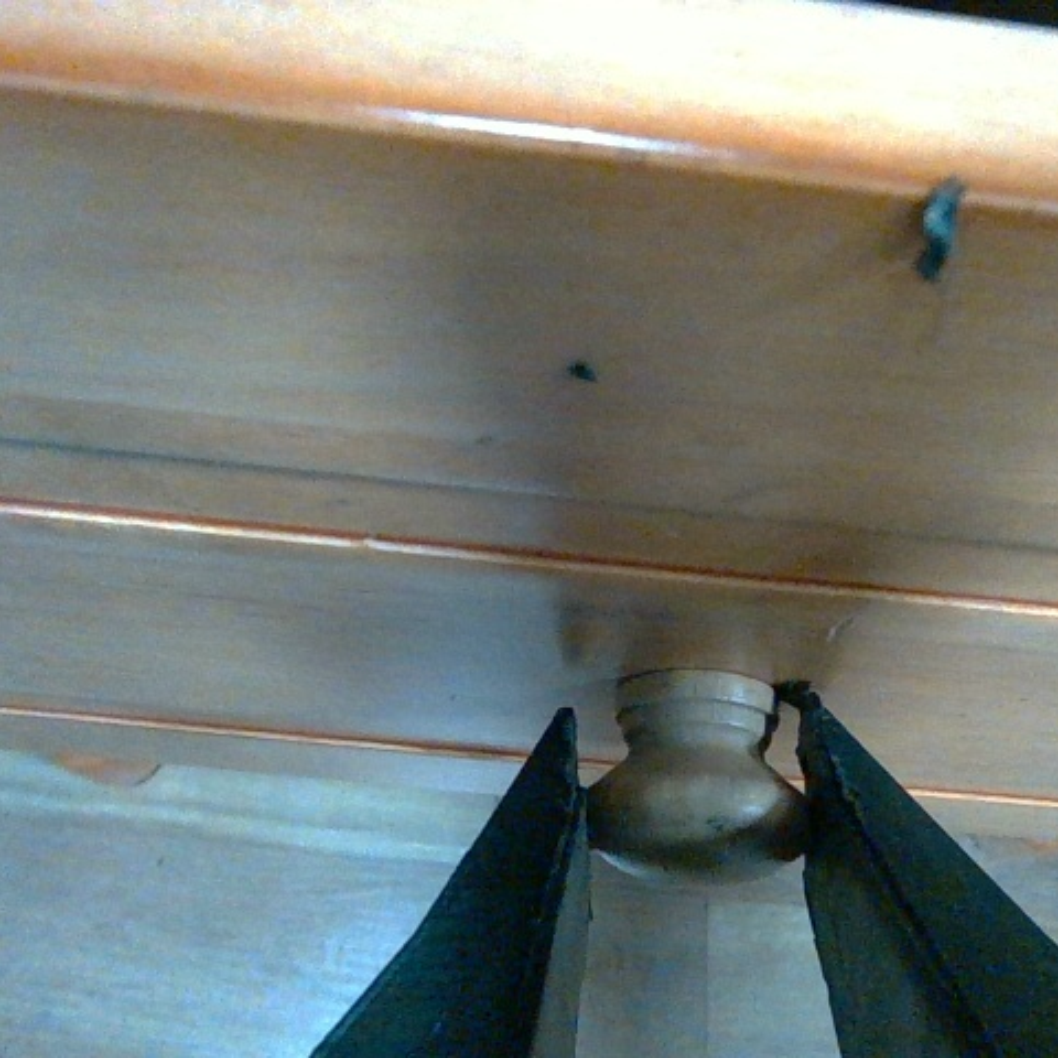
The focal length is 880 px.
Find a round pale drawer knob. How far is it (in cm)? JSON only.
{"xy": [699, 785], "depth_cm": 8.6}
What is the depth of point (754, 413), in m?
0.058
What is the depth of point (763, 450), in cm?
6.0
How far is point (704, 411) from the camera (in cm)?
5.8
